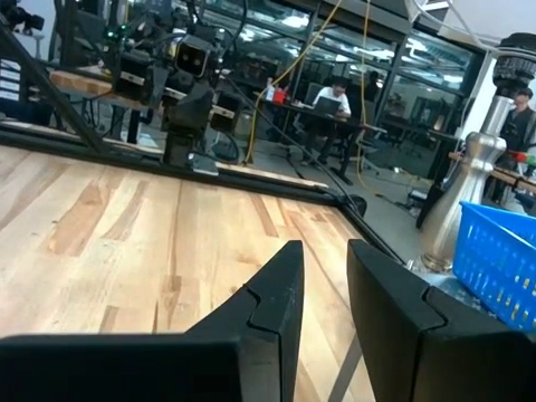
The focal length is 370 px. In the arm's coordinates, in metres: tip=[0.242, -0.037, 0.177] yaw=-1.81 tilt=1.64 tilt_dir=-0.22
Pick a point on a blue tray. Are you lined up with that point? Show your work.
Blue tray: pixel (529, 258)
Where the gripper would land if it went straight down: below the image
Gap right in the image: about 0.137 m
Gap up in the image: about 0.101 m
Image right, in the arm's axes = (cos(yaw), sin(yaw)) = (cos(-1.81), sin(-1.81)) = (-0.237, -0.972)
Image up, in the arm's axes = (-sin(yaw), cos(yaw)) = (0.972, -0.237)
Move = gap right * image right + gap up * image up = 0.137 * (-0.237, -0.972) + 0.101 * (0.972, -0.237) = (0.066, -0.157) m
New position = tip + move = (0.242, -0.037) + (0.066, -0.157) = (0.308, -0.194) m
Length of the move = sqrt(0.066^2 + (-0.157)^2) = 0.170 m
Lined up (within 0.02 m)? 0.170 >= 0.02, so no
